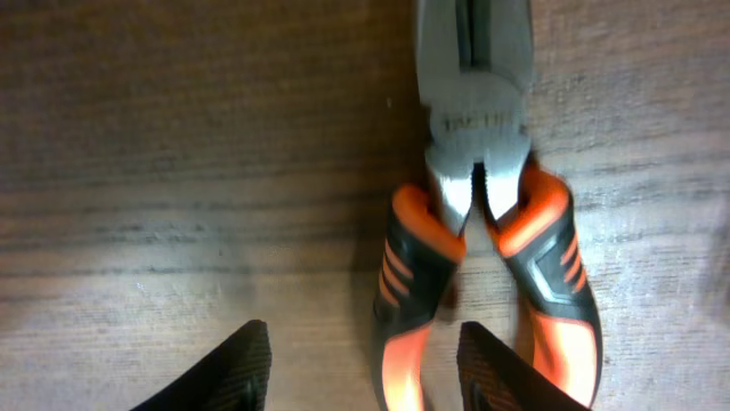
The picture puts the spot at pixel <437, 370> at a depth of 11.3 cm.
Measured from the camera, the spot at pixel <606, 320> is 9.9 cm away.
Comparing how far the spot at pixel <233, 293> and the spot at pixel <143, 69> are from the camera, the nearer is the spot at pixel <143, 69>.
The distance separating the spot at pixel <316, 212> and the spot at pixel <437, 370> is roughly 6.3 cm.
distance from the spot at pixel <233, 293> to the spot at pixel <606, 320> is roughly 10.4 cm
